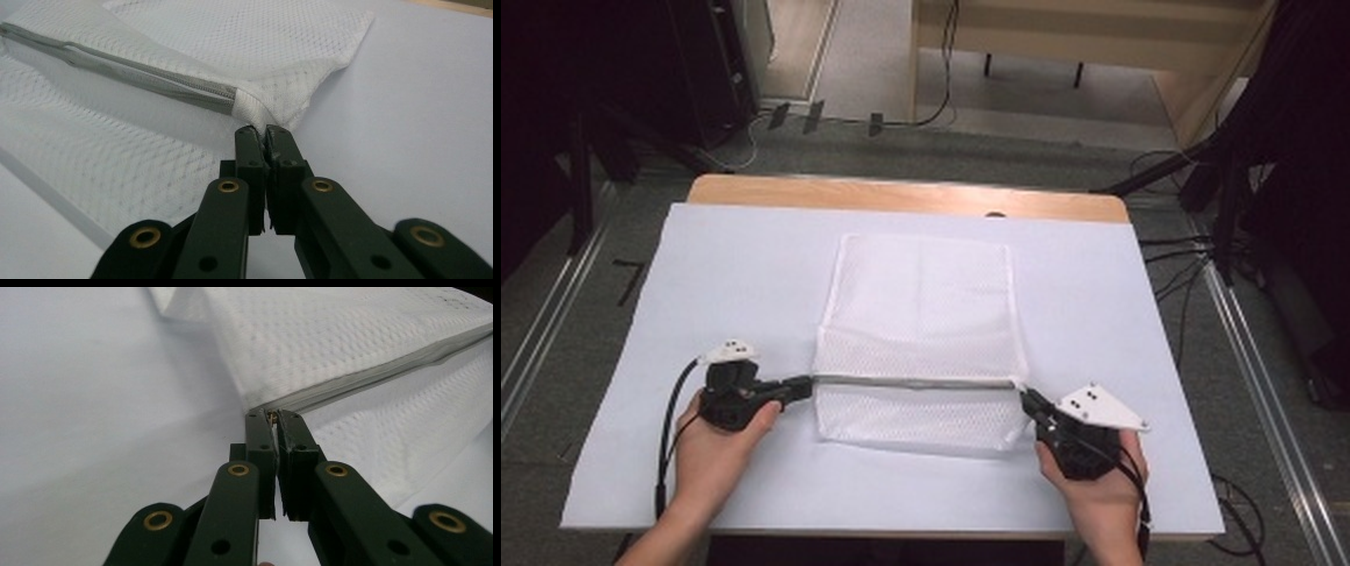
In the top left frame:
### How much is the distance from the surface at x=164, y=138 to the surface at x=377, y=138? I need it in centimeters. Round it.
Roughly 15 cm.

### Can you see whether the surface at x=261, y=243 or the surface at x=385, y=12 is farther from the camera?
The surface at x=385, y=12.

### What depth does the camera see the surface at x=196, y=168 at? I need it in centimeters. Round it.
Roughly 16 cm.

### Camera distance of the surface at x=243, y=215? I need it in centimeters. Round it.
Roughly 6 cm.

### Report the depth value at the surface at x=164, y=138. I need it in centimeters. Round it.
Roughly 17 cm.

